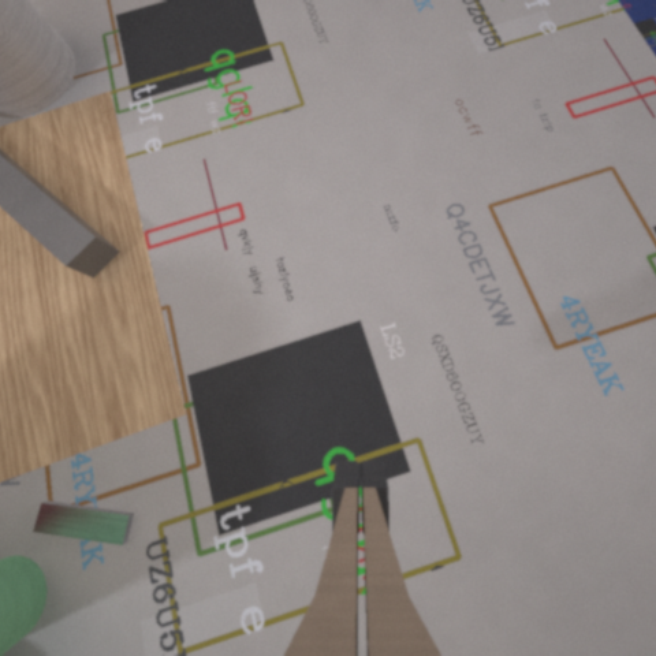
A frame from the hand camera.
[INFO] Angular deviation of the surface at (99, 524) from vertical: 90°
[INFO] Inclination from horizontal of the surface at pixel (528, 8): 0°
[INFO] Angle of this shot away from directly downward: 14°
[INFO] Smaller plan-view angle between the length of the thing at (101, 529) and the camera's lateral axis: 7°
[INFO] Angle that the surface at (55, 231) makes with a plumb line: 90°
